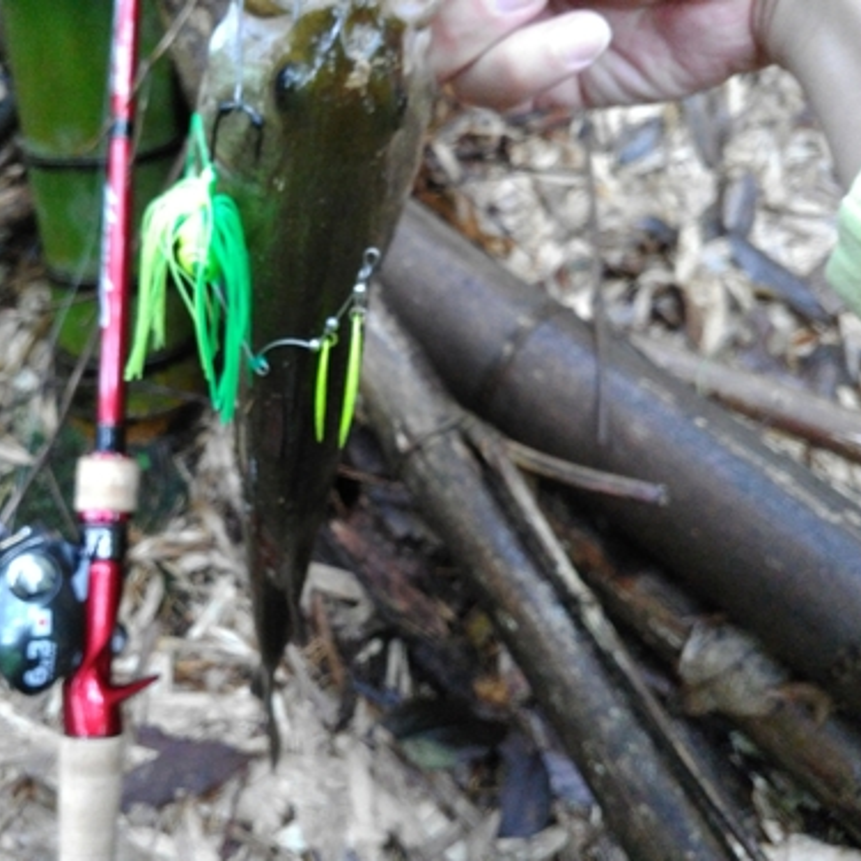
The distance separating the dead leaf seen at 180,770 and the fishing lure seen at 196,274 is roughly 341 mm.
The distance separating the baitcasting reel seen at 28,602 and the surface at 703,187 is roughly 673 mm.
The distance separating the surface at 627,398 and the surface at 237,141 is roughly 281 mm.
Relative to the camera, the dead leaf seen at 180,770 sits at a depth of 703 mm.
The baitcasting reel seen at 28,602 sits 457 mm from the camera.
